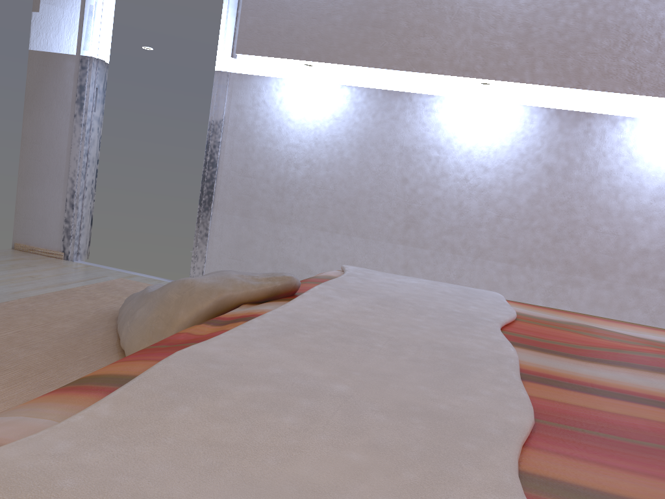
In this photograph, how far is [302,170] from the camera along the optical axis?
3.32 metres

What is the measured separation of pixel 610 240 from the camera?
2938 millimetres

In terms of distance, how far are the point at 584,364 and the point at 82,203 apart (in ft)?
11.2

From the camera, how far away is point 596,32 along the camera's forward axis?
268 cm

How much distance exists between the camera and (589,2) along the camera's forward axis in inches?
105

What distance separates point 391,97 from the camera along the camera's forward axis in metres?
3.16

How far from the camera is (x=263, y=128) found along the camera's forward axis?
3361mm

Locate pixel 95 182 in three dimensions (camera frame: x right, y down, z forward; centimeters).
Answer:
(-160, -45, 387)

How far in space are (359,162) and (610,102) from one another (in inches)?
51.7

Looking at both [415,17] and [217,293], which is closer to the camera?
[217,293]

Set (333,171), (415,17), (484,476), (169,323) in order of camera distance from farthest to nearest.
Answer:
(333,171) → (415,17) → (169,323) → (484,476)

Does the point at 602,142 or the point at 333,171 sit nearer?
the point at 602,142

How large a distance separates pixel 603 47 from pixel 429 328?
214 cm

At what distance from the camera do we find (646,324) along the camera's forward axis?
2.92m

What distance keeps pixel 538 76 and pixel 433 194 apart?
0.78m

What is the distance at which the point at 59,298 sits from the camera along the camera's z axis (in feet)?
5.68

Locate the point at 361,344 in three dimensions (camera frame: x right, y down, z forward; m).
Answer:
(0.05, 0.16, 0.99)

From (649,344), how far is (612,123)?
1.80 metres

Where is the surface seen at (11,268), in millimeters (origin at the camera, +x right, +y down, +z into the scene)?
(-1858, 107, 3332)

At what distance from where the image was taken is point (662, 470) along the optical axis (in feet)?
2.26

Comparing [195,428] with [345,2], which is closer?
[195,428]

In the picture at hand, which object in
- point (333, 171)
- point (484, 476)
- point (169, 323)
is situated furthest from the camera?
point (333, 171)

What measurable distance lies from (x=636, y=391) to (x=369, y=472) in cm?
67
